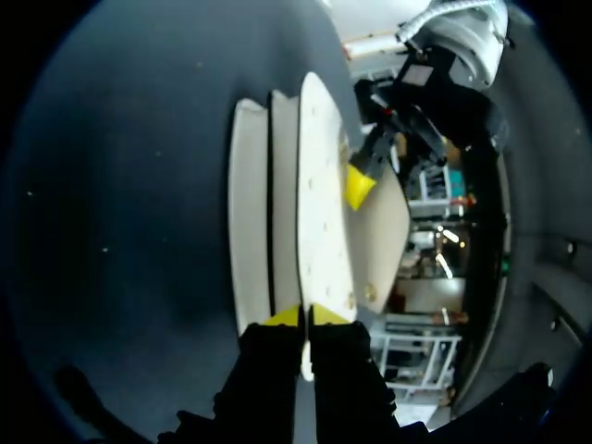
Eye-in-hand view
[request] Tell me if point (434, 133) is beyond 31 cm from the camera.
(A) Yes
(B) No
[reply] B
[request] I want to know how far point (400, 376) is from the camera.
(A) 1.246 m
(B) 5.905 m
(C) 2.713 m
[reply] C
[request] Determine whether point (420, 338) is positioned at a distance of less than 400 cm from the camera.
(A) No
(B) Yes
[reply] B
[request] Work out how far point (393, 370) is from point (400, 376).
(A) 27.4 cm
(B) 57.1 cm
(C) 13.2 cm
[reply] A
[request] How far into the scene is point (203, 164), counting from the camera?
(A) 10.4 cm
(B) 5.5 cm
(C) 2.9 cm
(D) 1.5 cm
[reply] A
